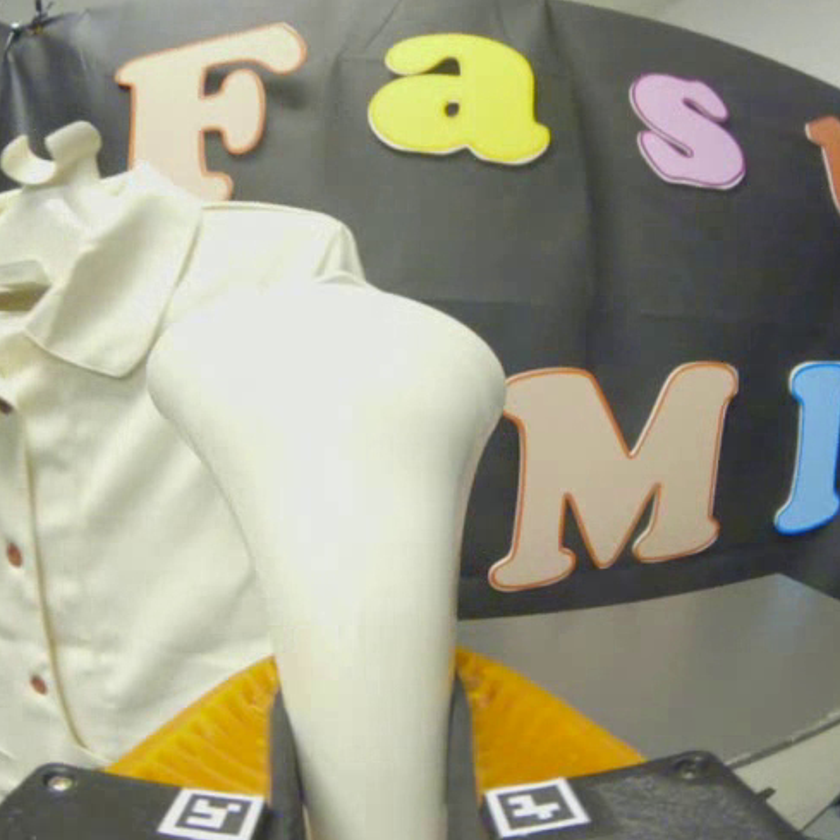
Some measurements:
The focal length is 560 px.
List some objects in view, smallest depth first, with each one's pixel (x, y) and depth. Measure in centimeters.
- yellow letter a: [474, 93], 60.2 cm
- purple letter s: [684, 141], 62.1 cm
- beige letter M: [657, 493], 65.6 cm

